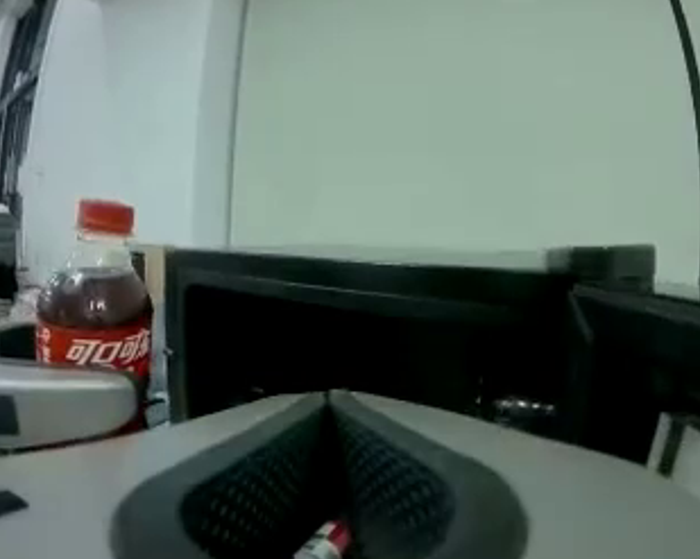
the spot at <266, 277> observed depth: 255 mm
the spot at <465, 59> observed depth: 929 mm
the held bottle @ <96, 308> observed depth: 140 mm
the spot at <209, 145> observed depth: 1245 mm
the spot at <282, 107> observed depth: 1218 mm
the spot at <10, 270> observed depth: 1354 mm
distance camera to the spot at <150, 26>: 1263 mm
